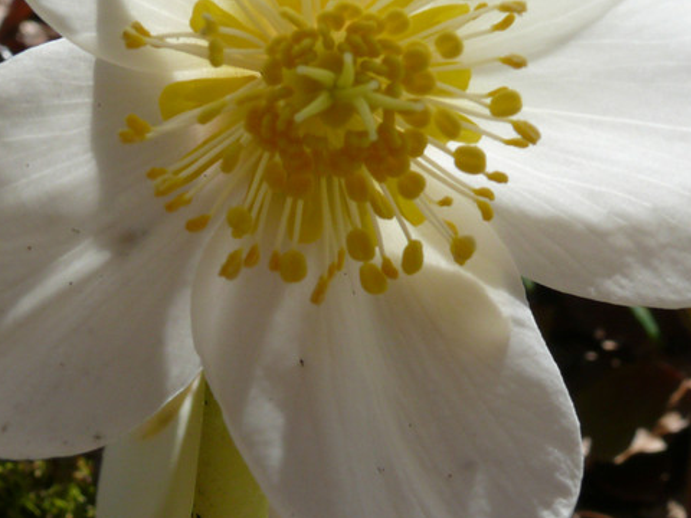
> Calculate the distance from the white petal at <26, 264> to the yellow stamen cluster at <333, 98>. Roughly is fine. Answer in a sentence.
The 3D distance between the white petal at <26, 264> and the yellow stamen cluster at <333, 98> comes to 1 inch.
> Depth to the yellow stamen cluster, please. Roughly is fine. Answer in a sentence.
The camera sees the yellow stamen cluster at a depth of 4 inches.
